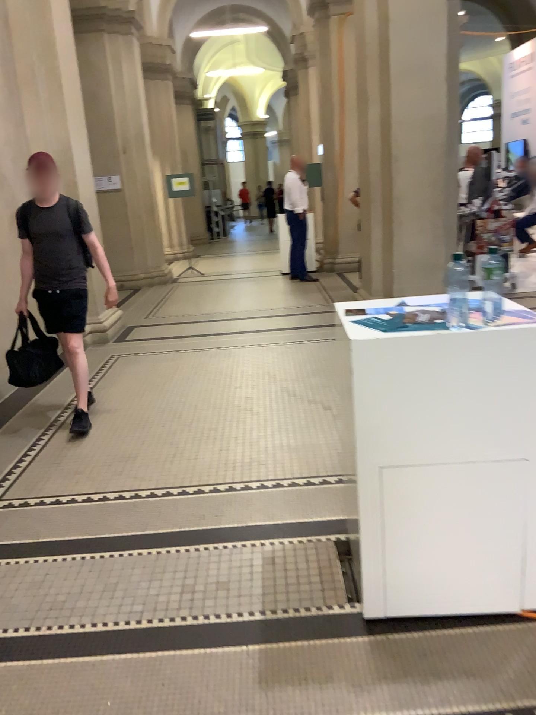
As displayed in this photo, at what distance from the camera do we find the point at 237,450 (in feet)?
11.2

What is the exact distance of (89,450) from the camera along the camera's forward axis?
11.7 feet

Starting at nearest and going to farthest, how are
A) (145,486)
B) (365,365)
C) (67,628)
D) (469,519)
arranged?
(365,365), (469,519), (67,628), (145,486)

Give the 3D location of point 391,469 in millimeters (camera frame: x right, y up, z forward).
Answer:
(382, -368, 1827)

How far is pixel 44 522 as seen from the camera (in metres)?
2.81

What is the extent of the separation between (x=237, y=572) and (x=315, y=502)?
23.1 inches

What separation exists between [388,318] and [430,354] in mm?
249

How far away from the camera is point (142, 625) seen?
2.07m

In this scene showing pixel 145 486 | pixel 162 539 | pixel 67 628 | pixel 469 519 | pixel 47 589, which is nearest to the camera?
pixel 469 519

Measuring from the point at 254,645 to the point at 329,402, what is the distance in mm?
2229

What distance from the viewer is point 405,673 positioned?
5.88ft

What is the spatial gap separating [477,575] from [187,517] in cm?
135

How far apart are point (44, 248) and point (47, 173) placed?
1.56 ft

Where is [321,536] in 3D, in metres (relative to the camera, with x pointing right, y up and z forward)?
(0.23, -0.79, 2.52)

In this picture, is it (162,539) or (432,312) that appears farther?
(162,539)

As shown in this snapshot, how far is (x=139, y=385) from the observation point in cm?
463

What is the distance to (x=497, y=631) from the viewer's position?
191 cm

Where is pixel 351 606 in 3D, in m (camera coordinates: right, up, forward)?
(0.30, -0.90, 2.09)

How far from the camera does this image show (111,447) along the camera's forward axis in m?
3.58

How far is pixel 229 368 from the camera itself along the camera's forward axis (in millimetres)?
4910

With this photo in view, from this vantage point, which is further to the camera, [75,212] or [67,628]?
[75,212]

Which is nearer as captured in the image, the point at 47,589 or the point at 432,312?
the point at 432,312

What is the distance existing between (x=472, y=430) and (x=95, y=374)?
377 centimetres
